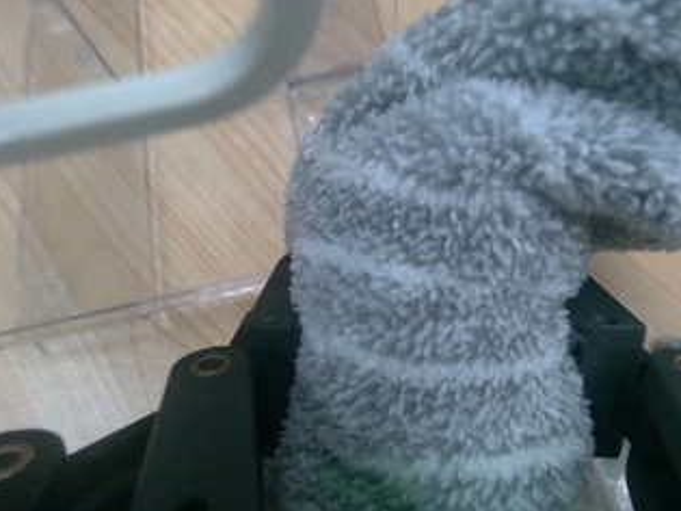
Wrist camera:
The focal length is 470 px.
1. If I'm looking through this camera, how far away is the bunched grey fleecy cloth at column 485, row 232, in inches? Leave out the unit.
2.6
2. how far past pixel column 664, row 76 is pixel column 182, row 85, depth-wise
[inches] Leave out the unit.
5.2
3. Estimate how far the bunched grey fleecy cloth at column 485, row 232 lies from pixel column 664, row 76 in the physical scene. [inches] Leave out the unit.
1.2
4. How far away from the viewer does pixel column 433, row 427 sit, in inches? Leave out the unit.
2.5
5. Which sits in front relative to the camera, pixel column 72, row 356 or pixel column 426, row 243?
pixel column 426, row 243
